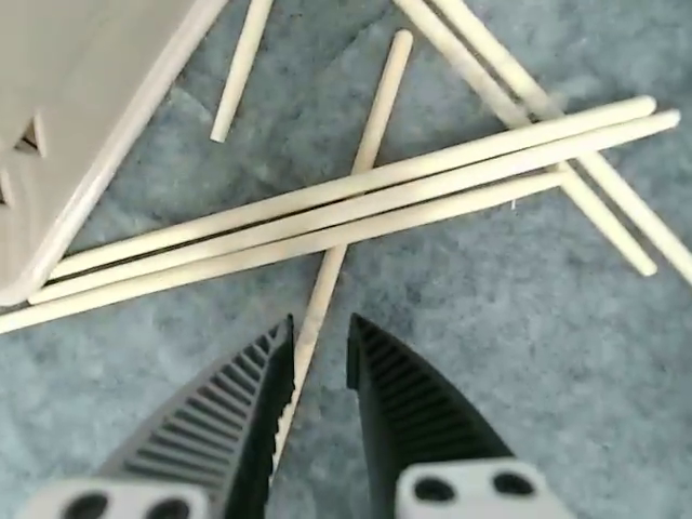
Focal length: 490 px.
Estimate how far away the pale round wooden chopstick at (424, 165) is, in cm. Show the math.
Physical size ≈ 17.5 cm
Endpoints: (56, 267), (654, 102)
Size in pixels = √((654 - 56)² + (267 - 102)²) = 620 px
Depth = focal length × physical size / size in pixels = 490 × 17.5 / 620 = 13.8 cm
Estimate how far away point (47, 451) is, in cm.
16.5
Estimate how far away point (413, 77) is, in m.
0.134
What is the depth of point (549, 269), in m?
0.136
